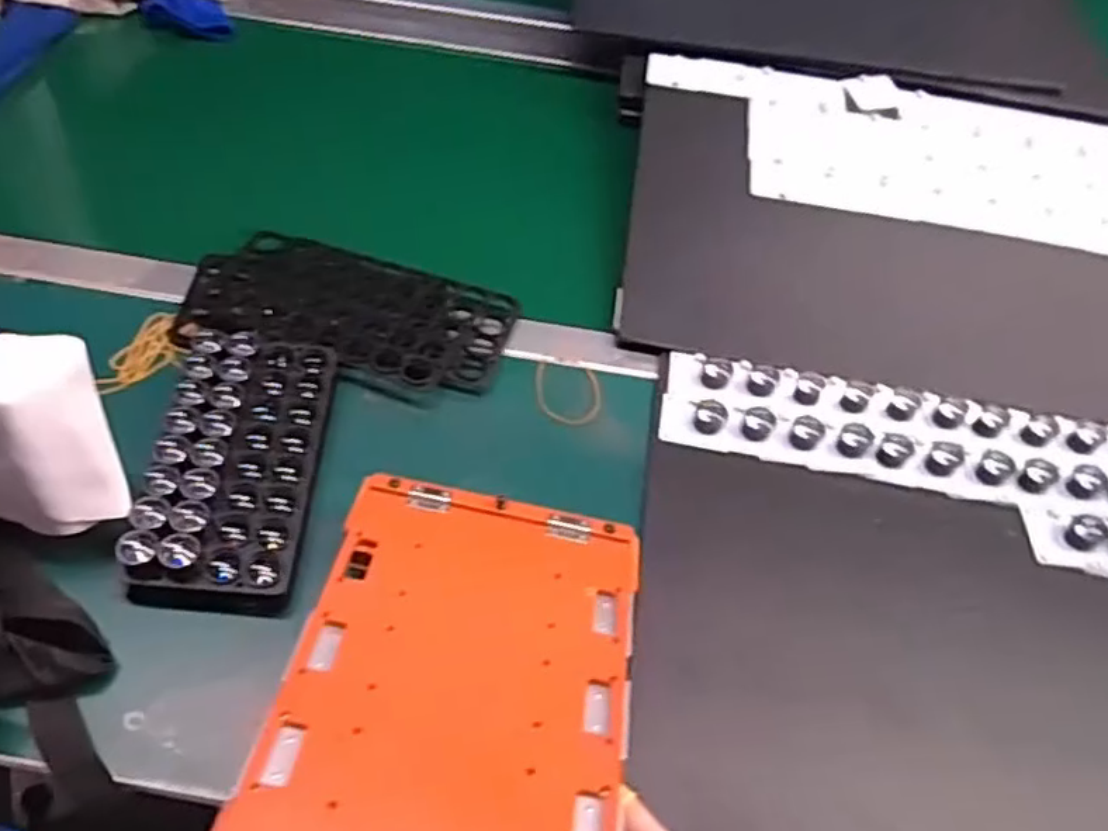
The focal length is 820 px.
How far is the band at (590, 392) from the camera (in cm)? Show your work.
Edge pixels: (534, 396), (603, 396)
True size: about 5.1 cm
Apparent size = 603 - 534 = 69 px
Distance = focal length * true size / apparent size = 820 * 5.1 / 69 = 60.6 cm
